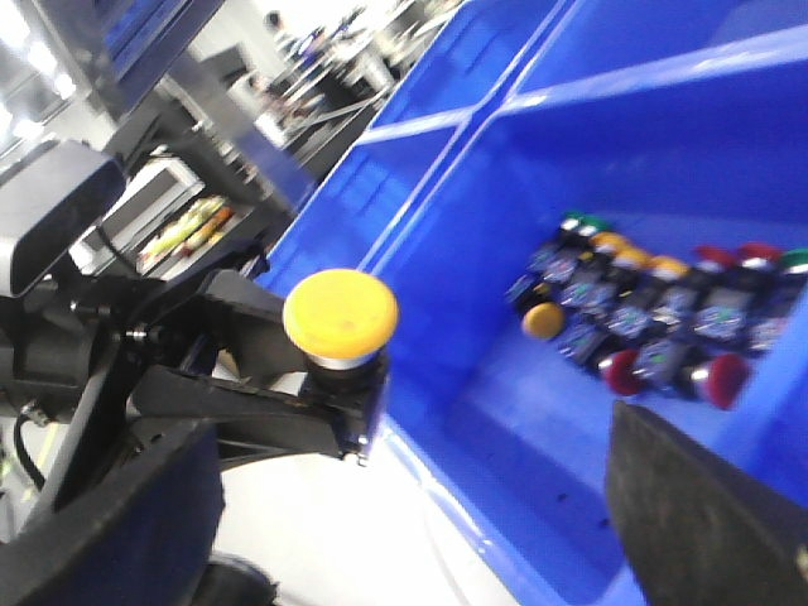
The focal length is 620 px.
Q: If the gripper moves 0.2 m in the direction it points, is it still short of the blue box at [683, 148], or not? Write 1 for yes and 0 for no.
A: 1
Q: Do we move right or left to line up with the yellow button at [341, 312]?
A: left
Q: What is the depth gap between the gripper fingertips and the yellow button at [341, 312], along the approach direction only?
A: 9 cm
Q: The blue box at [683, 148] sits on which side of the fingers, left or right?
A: right
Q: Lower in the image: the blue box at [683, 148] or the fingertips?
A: the fingertips
